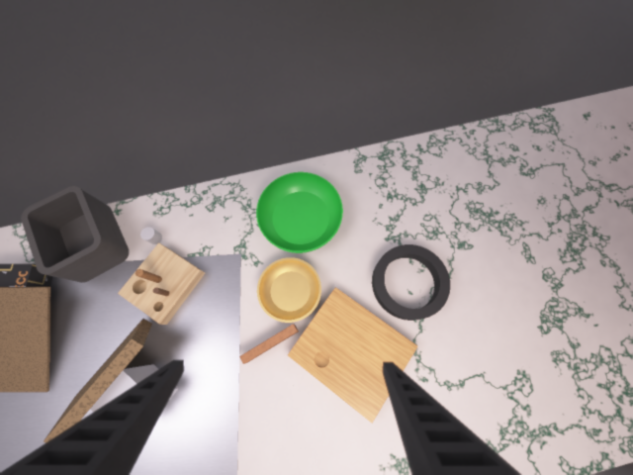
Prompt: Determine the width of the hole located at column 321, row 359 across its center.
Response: 2 cm

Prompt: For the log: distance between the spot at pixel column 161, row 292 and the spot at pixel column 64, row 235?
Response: 21 cm

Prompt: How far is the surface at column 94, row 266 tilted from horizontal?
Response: 90 degrees

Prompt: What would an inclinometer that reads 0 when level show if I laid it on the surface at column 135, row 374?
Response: 89 degrees

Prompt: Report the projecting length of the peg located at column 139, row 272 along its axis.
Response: 5 cm

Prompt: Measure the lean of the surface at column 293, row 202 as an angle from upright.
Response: 90 degrees

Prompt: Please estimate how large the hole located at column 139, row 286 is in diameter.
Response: 2 cm

